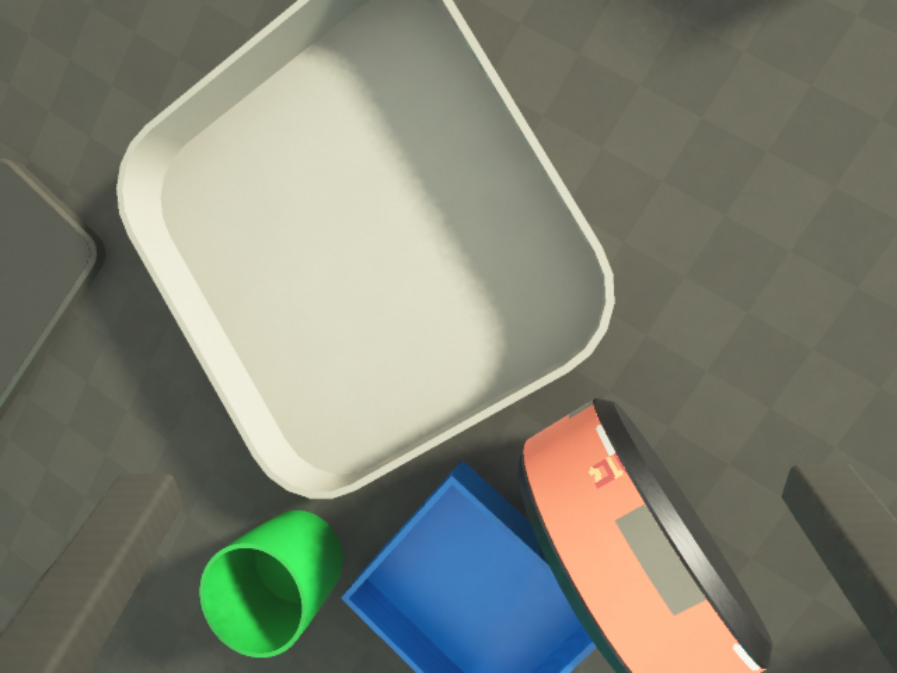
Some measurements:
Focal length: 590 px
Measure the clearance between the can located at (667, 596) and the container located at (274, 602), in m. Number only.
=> 0.09
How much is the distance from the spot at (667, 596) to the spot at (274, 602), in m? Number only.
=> 0.17
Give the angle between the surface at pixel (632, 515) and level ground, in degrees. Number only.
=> 27
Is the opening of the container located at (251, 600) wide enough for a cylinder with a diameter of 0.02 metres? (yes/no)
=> yes
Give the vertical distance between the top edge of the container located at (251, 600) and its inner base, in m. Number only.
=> 0.03
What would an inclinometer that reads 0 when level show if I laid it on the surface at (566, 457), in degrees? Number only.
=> 60
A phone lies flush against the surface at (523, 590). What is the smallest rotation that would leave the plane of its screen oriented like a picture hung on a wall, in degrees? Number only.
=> 90
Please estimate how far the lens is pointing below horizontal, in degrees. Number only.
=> 76
